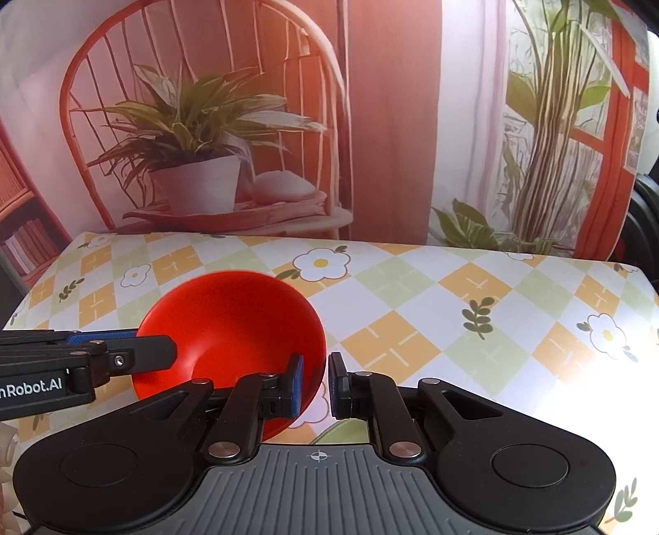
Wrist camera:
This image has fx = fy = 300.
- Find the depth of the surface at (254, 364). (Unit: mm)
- About 191 mm
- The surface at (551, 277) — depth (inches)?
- About 10.5 in
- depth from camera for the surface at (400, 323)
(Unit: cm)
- About 25.1 cm
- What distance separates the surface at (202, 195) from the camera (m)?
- About 0.429 m
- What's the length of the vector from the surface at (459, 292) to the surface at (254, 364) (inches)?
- About 7.7 in
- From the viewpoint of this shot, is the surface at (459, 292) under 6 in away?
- No
